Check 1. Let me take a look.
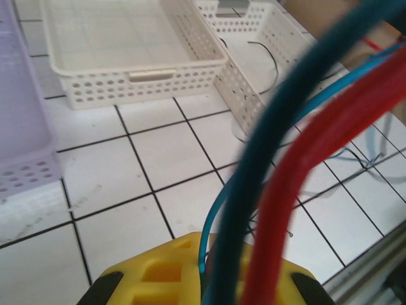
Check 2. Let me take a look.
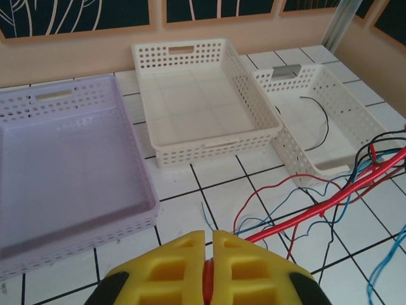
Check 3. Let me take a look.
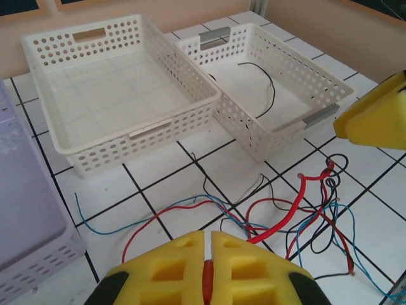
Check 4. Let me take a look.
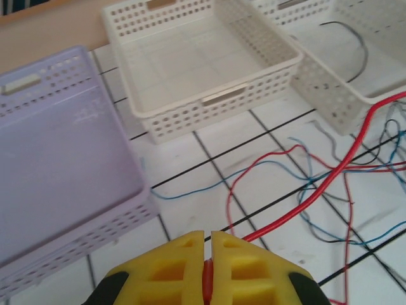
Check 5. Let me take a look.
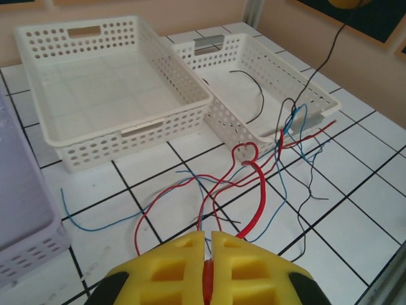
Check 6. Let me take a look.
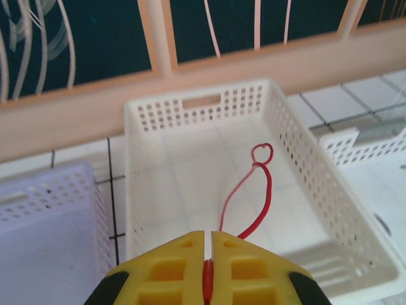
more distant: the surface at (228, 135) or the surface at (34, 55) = the surface at (228, 135)
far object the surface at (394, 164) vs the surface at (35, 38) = the surface at (394, 164)
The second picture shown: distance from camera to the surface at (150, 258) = 0.071 m
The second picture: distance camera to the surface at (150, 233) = 0.418 m
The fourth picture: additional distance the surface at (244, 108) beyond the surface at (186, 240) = 0.322 m
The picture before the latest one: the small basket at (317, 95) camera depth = 0.484 m
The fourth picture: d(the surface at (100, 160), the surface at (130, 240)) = 0.139 m
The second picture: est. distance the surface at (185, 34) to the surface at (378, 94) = 0.612 m
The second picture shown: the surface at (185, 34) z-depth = 0.665 m
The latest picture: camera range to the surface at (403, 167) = 0.390 m
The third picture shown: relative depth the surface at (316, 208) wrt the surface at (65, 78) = -0.155 m
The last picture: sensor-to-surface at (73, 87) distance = 0.390 m
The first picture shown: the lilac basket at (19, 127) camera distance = 0.336 m
